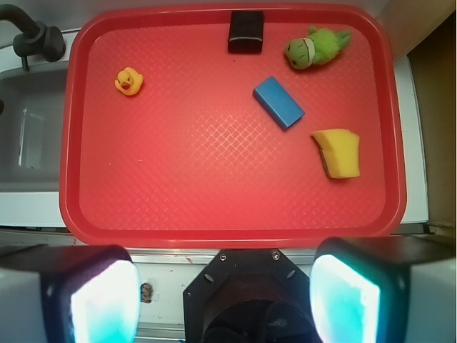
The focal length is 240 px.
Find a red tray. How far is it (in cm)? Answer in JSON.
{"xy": [214, 215], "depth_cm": 28.4}
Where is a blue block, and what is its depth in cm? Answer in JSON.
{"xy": [278, 101], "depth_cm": 27.5}
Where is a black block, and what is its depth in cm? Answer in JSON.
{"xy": [245, 31], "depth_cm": 27.8}
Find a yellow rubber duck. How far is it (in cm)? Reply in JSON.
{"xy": [128, 80], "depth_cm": 28.0}
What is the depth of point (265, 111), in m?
0.293
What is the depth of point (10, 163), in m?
0.305
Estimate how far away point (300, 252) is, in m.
0.278
